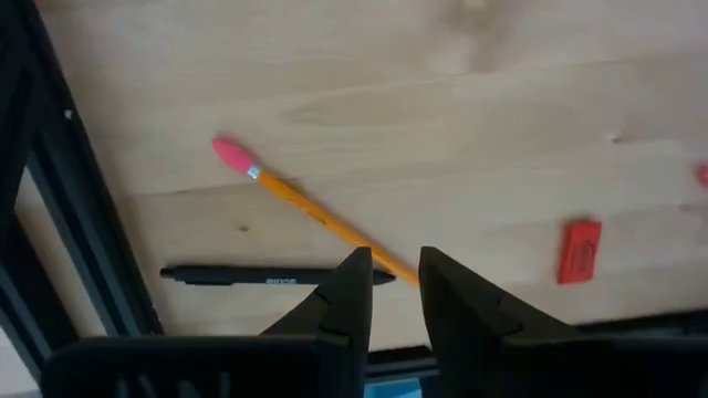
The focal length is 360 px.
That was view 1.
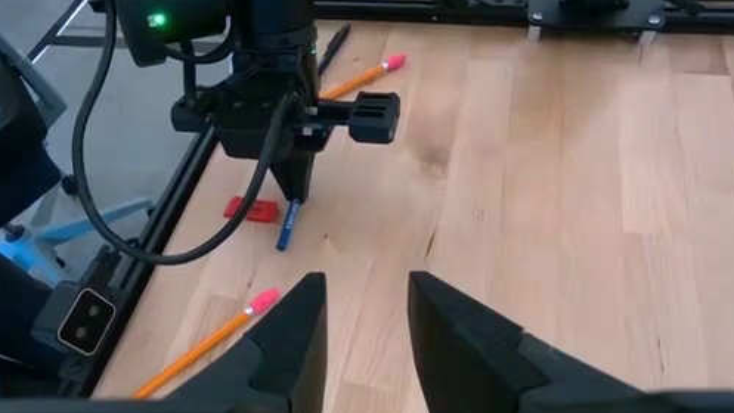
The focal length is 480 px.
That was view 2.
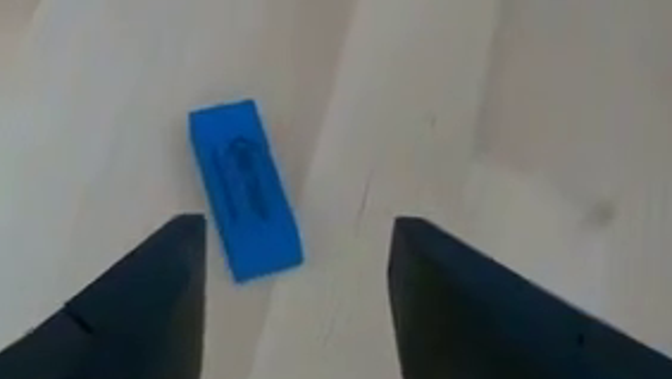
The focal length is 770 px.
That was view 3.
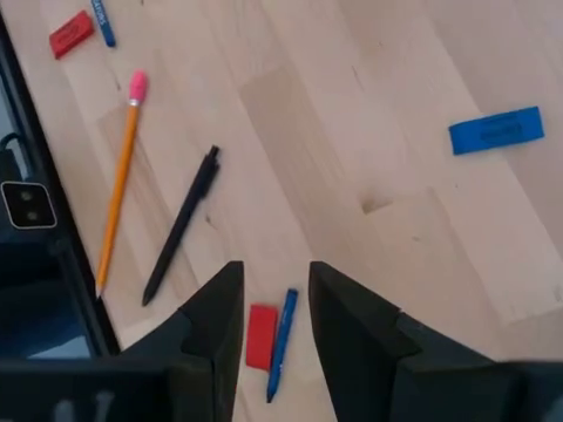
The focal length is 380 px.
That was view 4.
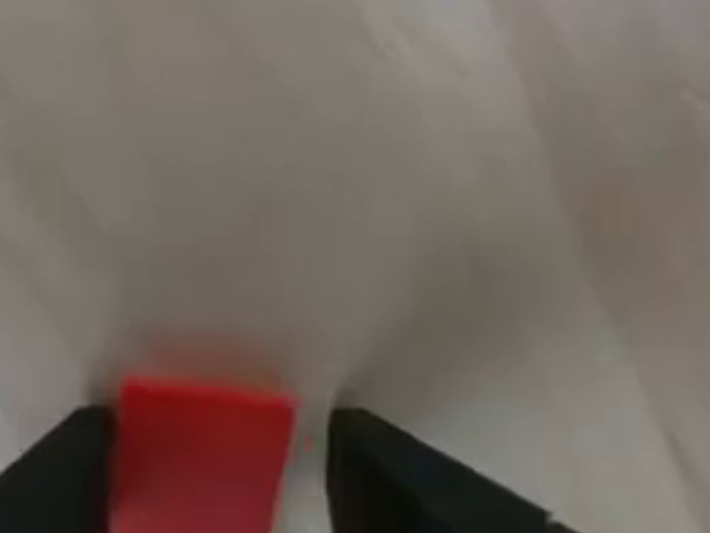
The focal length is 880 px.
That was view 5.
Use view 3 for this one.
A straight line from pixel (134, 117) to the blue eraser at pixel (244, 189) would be 4 centimetres long.
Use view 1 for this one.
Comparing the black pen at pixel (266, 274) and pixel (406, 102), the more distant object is the black pen at pixel (266, 274).
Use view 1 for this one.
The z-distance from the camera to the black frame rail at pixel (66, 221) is 18 centimetres.
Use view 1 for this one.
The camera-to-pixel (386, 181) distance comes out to 21 centimetres.
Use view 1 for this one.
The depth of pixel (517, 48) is 19 centimetres.
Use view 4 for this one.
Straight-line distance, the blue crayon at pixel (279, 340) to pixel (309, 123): 16 centimetres.
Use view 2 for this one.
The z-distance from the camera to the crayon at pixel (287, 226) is 42 centimetres.
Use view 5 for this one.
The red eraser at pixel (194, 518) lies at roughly 10 centimetres from the camera.
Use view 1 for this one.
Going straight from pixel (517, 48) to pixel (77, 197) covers 24 centimetres.
